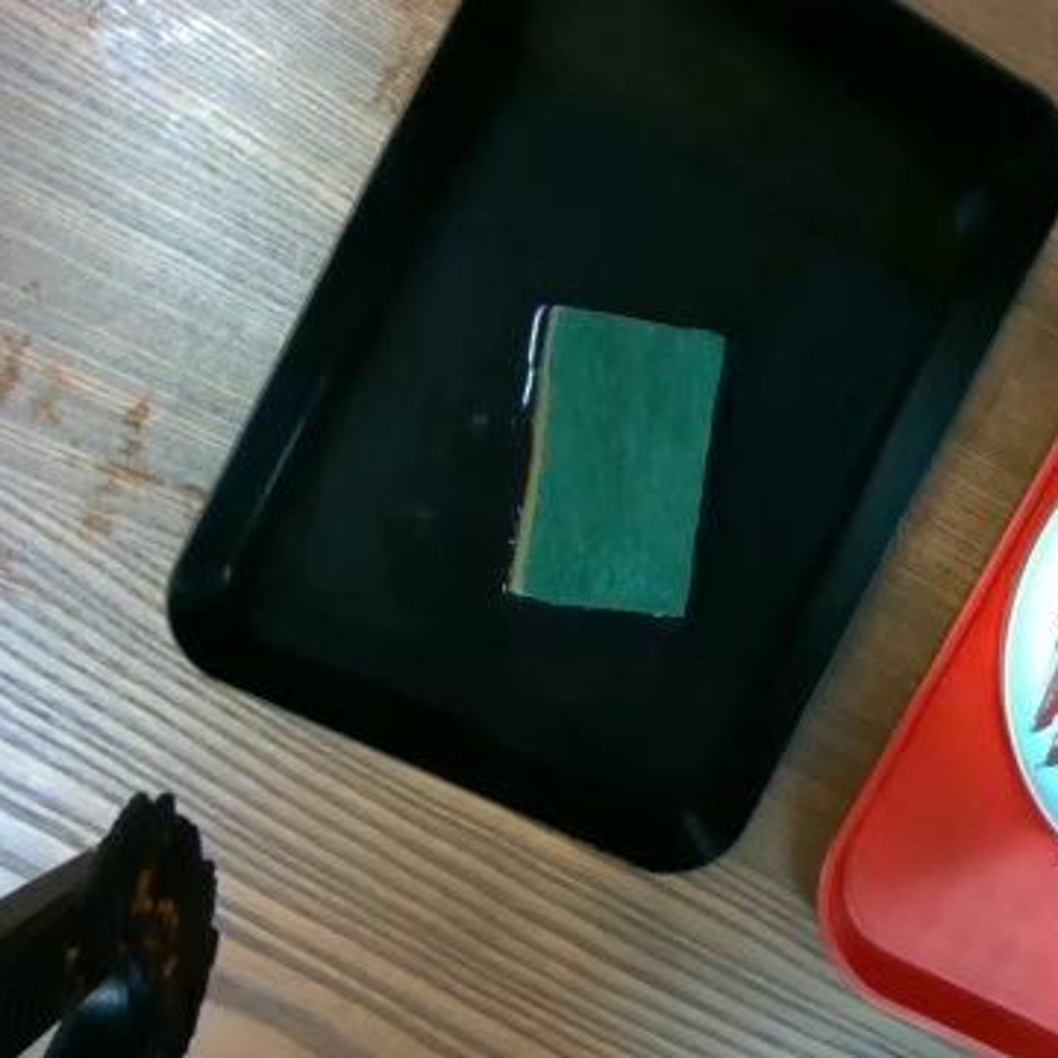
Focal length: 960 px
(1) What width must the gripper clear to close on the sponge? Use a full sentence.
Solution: The real-world width of the sponge is close to 5.3 centimeters.
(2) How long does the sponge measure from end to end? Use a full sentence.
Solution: Tip to tip, the sponge measures about 8.7 centimeters.
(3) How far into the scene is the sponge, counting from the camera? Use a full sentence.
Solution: The distance from the camera to the sponge is 28.7 centimeters.
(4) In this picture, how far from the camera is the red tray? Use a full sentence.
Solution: The range from the camera to the red tray is 35.1 centimeters.
